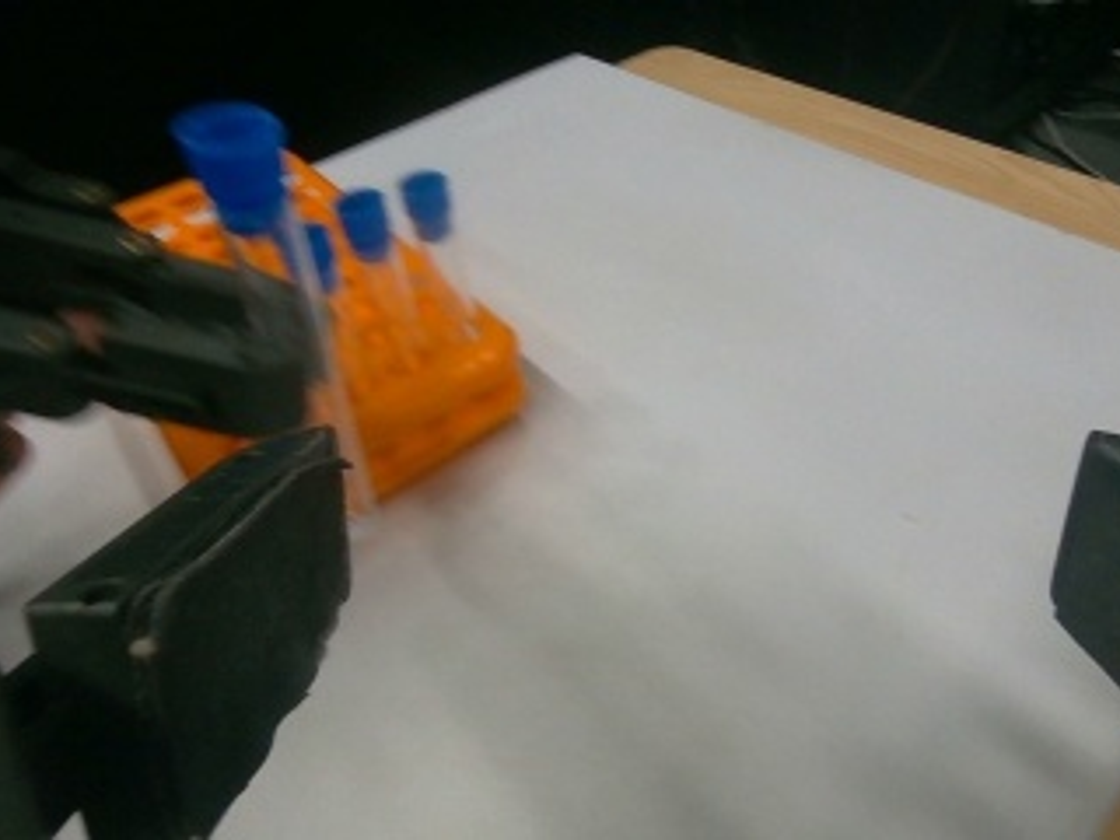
In a depth image where larger numbers mean farther from the camera, which would have the smaller value, the blue cap located at column 229, row 131 or the blue-capped test tube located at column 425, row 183? the blue cap
In a depth map from this camera where larger values mean farther, would the blue-capped test tube have a larger value than the blue cap located at column 229, row 131? yes
